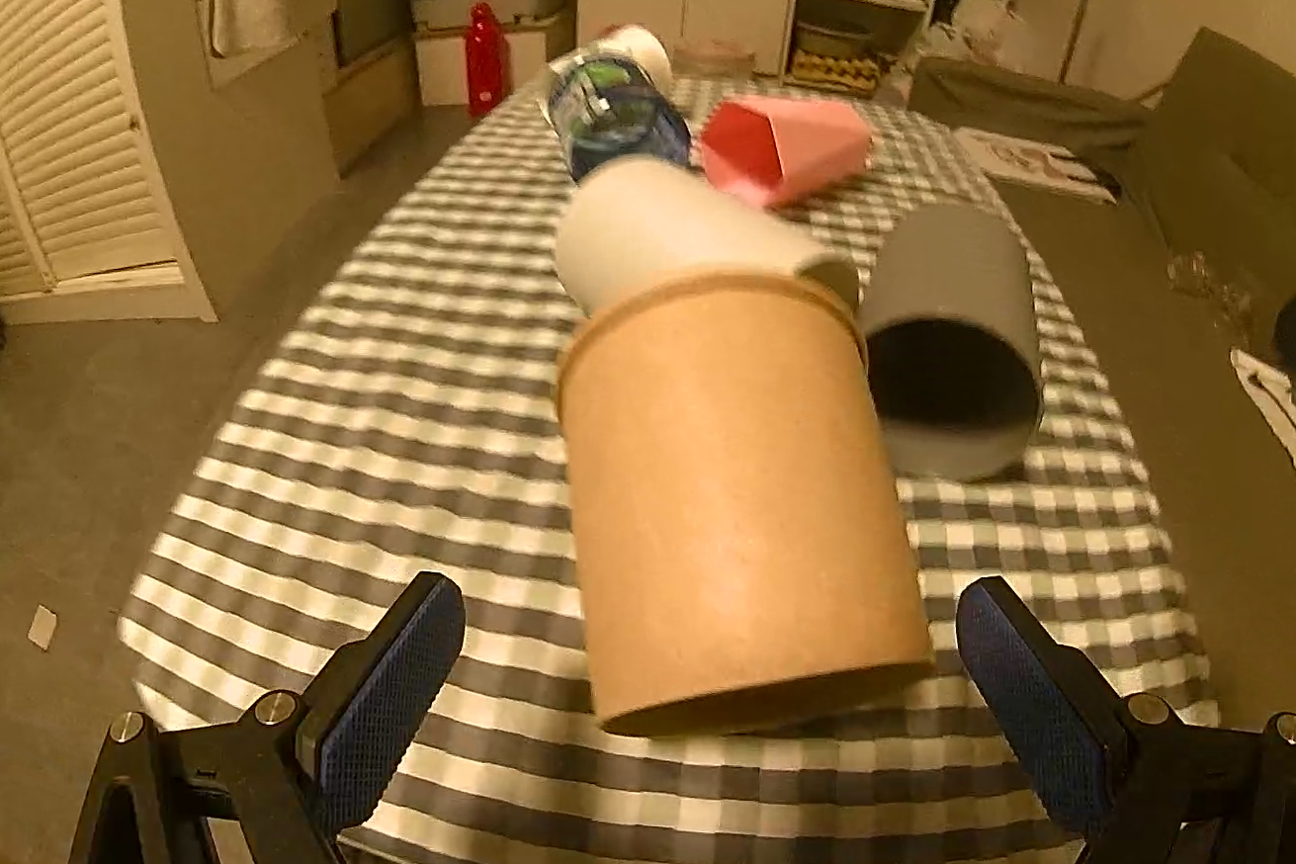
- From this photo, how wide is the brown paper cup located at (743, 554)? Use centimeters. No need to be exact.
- Roughly 7 centimeters.
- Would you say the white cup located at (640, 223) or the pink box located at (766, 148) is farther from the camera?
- The pink box.
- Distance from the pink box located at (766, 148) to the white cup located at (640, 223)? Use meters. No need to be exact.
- Roughly 0.16 meters.
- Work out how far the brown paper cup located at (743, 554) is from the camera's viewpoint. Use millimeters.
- Roughly 103 millimeters.
